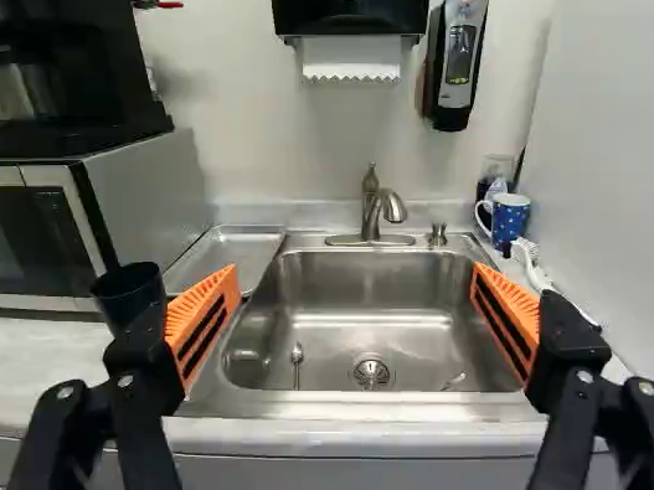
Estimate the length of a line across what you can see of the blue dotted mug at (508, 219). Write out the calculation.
Physical span ≈ 11.8 cm
Edge pixels: (490, 201), (523, 234)
Apparent span = √((523 - 490)² + (234 - 201)²) = 47 px
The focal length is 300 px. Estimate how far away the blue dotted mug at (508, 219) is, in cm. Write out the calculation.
Depth = focal length × physical span / apparent span = 300 × 11.8 / 47 = 75.3 cm
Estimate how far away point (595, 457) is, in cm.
39.7
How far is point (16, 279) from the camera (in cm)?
54.5
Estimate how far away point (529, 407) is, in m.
0.423
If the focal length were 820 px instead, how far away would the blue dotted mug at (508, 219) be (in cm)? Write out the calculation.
Depth = focal length × physical span / apparent span = 820 × 11.8 / 47 = 205.9 cm
